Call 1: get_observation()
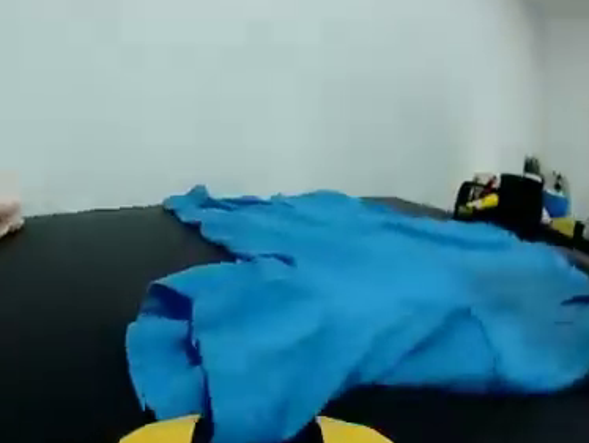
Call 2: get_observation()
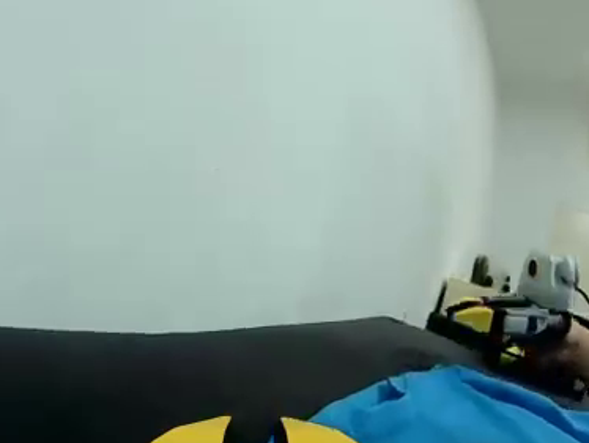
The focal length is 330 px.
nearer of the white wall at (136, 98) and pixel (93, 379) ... pixel (93, 379)
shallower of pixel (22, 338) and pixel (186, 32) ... pixel (22, 338)
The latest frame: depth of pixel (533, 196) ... 1931 millimeters
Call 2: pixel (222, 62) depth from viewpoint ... 295 millimeters
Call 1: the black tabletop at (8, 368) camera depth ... 111 millimeters
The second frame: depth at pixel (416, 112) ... 682 millimeters
